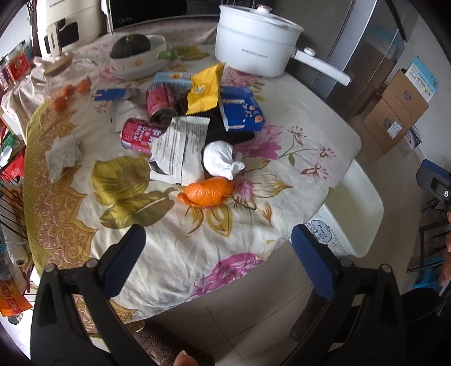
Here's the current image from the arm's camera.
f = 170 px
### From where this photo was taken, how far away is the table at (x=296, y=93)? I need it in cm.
39.8

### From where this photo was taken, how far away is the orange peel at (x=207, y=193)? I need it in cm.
20.7

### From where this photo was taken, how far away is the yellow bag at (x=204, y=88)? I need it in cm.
27.4

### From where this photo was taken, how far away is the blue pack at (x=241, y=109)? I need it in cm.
24.1

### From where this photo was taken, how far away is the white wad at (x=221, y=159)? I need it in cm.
21.7

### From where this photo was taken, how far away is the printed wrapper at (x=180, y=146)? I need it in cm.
21.4

